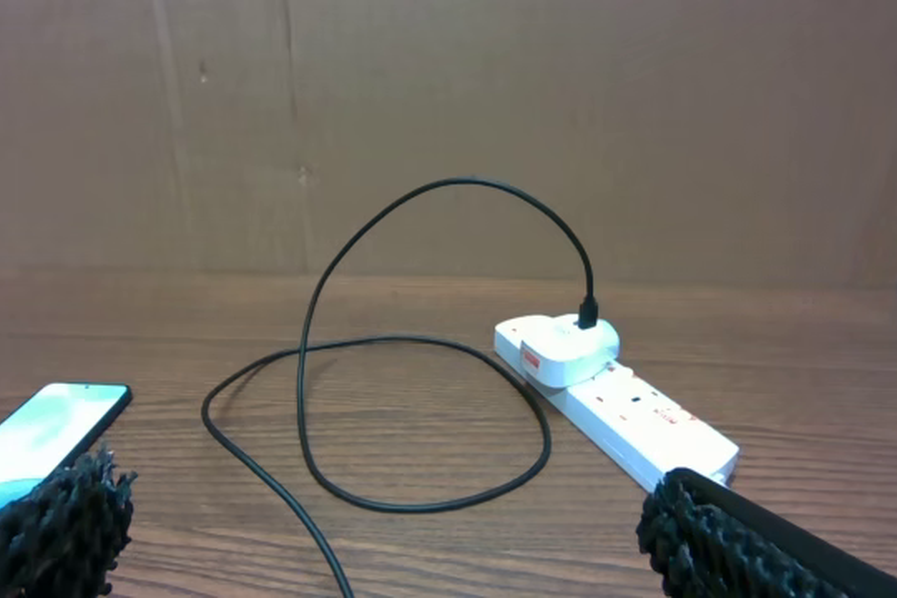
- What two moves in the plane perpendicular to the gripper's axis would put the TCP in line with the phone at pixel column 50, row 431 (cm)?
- 24.9 cm left, 17.3 cm down
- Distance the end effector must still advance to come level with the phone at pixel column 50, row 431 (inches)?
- about 9.2 in
